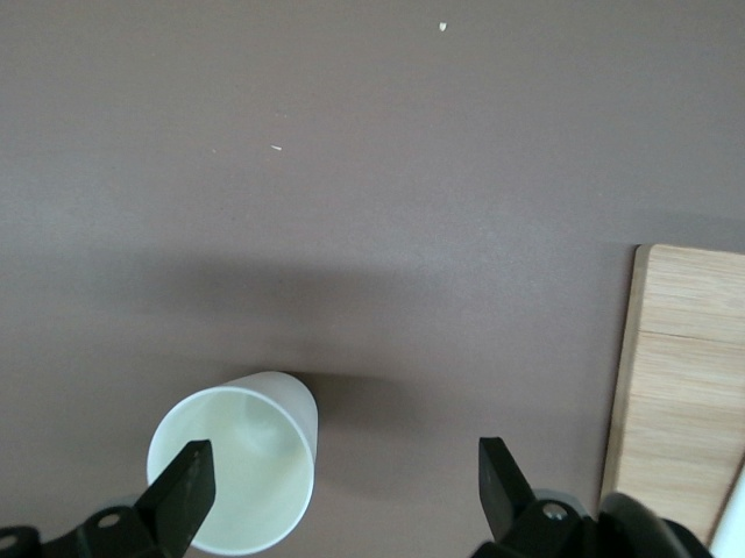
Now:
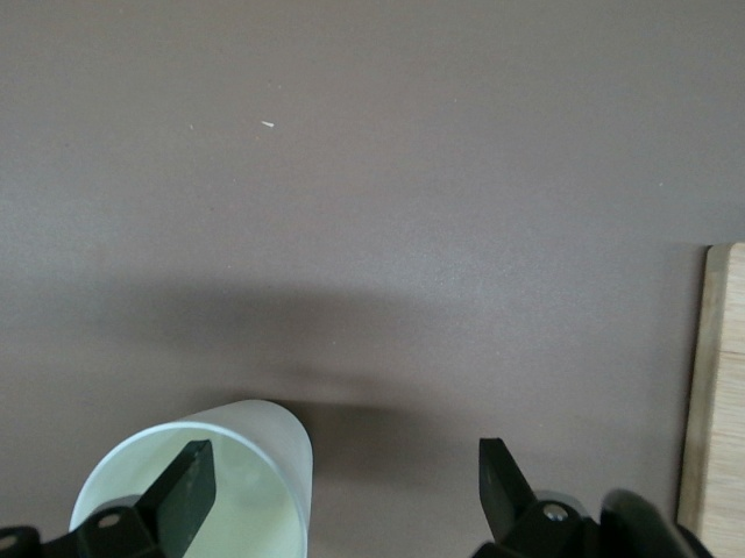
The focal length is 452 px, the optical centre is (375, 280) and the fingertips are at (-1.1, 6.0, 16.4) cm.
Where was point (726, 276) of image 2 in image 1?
[646, 271]
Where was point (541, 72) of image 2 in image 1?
[503, 101]
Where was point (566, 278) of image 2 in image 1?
[521, 272]
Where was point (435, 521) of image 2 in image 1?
[417, 465]
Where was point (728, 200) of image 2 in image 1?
[654, 207]
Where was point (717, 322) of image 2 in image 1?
[638, 308]
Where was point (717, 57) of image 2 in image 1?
[649, 87]
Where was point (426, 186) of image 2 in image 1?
[407, 198]
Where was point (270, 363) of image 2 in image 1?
[284, 340]
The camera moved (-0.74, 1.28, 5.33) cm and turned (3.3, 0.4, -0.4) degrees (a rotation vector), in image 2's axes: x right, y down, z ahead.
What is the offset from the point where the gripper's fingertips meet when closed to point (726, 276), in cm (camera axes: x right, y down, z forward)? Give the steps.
Same point in image 1: (646, 271)
Lens distortion: small
Without the rotation = (646, 271) rotated by (-3.3, -0.4, 0.4) degrees = (642, 299)
Parallax in x = 642 - 726 = -84 px
Pixels from centre = 642 - 375 = 267 px
Depth = (focal length · move right - pixels from centre · move ahead) / parallax = (452 · (-0.74) - 267 · 5.33) / (-84) = (-334.48 - 1423.11) / (-84) = -1757.59 / (-84) = 20.9 cm
Right of the camera ≈ 16.5 cm
Down from the camera ≈ -0.2 cm
Offset = (right, down, depth) - fingertips = (16.5, -0.2, 20.9) - (-1.1, 6.0, 16.4) = (17.6, -6.2, 4.5) cm
Between the fingers? no
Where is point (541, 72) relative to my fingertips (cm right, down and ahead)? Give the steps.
Same point in image 1: (503, 101)
Lens distortion: small
Without the rotation = (503, 101) rotated by (-3.3, -0.4, 0.4) degrees = (498, 132)
Parallax in y = 132 - 72 = 60 px
Pixels from centre = 132 - 280 = -148 px
Depth = (focal length · move down - pixels from centre · move ahead) / parallax = (452 · 1.28 - (-148) · 5.33) / 60 = (578.56 - (-788.84)) / 60 = 1367.4 / 60 = 22.8 cm
Right of the camera ≈ 8.5 cm
Down from the camera ≈ -10.6 cm
Offset = (right, down, depth) - fingertips = (8.5, -10.6, 22.8) - (-1.1, 6.0, 16.4) = (9.6, -16.6, 6.4) cm
Between the fingers? no
